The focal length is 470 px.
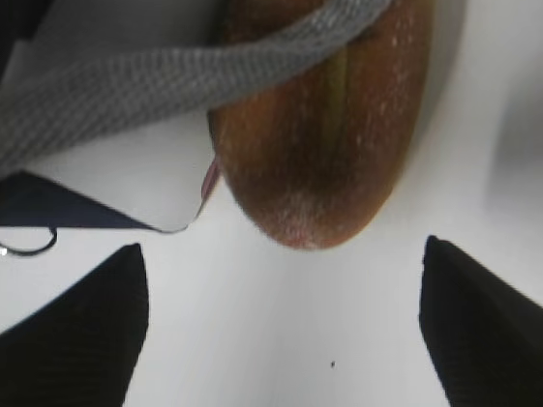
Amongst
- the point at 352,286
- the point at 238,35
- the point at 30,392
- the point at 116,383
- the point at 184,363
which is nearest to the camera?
the point at 30,392

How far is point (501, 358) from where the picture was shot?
0.266 ft

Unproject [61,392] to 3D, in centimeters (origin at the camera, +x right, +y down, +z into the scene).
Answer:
(-3.3, 3.0, 8.0)

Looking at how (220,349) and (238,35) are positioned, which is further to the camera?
(220,349)

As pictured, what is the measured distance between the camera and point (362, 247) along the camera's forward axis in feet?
0.63

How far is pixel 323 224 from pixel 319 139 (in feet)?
0.09

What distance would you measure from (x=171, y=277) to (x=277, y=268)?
76 mm

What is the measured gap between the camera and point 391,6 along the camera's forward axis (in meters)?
0.12

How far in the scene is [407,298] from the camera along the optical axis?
0.598 feet

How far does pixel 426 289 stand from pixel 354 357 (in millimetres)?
96

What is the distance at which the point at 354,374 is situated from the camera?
203 mm

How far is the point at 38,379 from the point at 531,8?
159 millimetres

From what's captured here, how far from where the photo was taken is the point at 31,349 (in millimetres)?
77

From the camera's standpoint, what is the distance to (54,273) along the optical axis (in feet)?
1.14

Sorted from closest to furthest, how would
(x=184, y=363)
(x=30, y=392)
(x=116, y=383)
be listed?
(x=30, y=392) < (x=116, y=383) < (x=184, y=363)

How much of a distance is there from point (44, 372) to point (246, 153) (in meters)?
0.09

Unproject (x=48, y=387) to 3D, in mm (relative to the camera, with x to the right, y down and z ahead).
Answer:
(-34, 28, 75)

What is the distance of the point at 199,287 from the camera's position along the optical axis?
0.26 meters

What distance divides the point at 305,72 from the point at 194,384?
20.1 cm

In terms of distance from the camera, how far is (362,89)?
0.411 feet

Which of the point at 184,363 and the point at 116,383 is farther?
the point at 184,363

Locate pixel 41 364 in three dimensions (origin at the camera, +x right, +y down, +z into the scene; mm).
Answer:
(-34, 24, 73)
